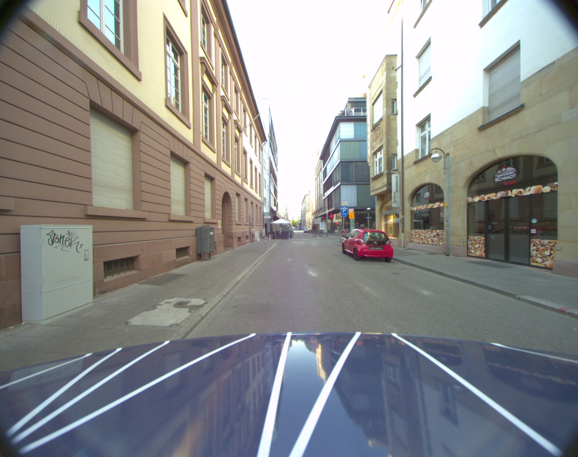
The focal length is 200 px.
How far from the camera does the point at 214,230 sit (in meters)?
10.7

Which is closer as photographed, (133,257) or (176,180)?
(133,257)

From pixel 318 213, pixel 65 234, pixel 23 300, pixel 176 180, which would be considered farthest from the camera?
pixel 318 213

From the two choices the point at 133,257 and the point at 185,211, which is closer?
the point at 133,257

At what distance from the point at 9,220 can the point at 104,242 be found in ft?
5.06

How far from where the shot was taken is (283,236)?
2575 cm

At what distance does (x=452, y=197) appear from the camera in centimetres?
908

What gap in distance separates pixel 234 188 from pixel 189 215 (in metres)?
6.75

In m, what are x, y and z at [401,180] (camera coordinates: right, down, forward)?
(7.42, -3.11, 13.34)

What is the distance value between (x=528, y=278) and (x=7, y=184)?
37.7ft

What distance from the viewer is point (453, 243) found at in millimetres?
9087

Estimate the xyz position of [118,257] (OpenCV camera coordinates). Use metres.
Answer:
(-3.97, 0.67, 4.75)

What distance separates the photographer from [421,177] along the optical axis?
11282 mm

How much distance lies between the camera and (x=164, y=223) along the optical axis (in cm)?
655

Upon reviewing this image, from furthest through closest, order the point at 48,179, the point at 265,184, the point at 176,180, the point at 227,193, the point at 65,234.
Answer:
1. the point at 265,184
2. the point at 227,193
3. the point at 176,180
4. the point at 65,234
5. the point at 48,179

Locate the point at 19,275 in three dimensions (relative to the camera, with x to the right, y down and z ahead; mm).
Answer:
(-3874, 675, 2943)

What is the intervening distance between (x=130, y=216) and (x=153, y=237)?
35.2 inches

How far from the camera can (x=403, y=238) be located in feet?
42.6

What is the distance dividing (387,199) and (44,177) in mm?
16576

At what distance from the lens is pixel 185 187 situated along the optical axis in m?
8.10

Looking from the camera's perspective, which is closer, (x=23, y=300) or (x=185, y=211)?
(x=23, y=300)

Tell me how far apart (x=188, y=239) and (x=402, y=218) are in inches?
488

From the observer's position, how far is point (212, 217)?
35.6ft
